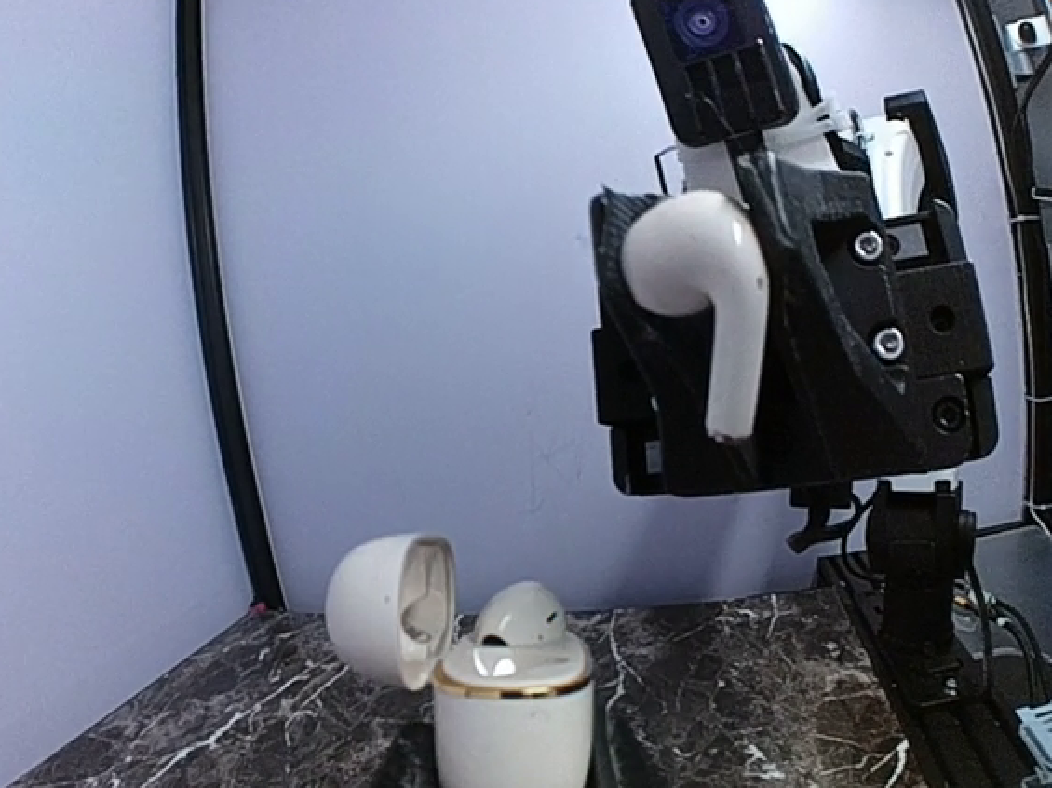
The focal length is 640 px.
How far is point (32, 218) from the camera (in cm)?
53.1
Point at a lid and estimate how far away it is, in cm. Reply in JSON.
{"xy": [390, 598], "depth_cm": 7.8}
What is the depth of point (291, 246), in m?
0.773
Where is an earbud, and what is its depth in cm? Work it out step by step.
Position in the image: (691, 250)
Edges: (663, 202), (759, 394)
Apparent size = √((759 − 663)² + (394 − 202)²) = 215 px
Real size ≈ 2.7 cm
Depth = focal length × real size ÷ apparent size = 640 × 2.7 ÷ 215 = 8.0 cm
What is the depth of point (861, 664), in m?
0.442
